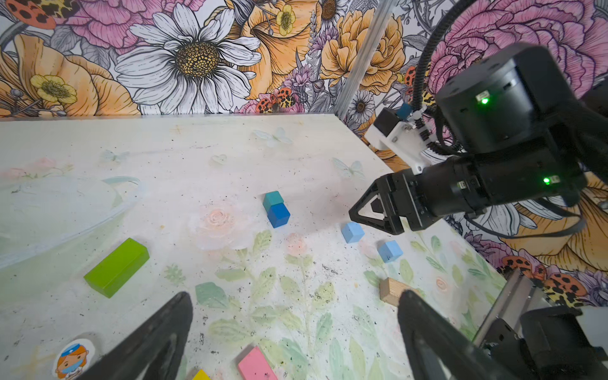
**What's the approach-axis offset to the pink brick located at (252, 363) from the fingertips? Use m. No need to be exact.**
I'd say 0.08 m.

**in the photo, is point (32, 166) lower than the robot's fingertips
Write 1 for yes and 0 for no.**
0.

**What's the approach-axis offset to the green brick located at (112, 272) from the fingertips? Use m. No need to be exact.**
I'd say 0.13 m.

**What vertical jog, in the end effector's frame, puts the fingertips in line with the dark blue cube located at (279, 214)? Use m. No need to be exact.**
Go 0.14 m down.

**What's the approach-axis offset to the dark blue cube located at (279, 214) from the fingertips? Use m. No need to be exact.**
I'd say 0.28 m.

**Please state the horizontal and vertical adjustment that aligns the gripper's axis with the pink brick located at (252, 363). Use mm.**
The alignment correction needed for the pink brick located at (252, 363) in the tool frame is 52 mm to the left and 212 mm down.

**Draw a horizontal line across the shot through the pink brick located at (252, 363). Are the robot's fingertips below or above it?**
In the shot, the robot's fingertips are above the pink brick located at (252, 363).

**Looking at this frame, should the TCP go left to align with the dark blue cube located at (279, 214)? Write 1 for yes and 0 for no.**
1

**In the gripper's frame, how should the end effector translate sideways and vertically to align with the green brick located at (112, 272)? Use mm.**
It's 227 mm to the left and 126 mm down in the gripper's frame.

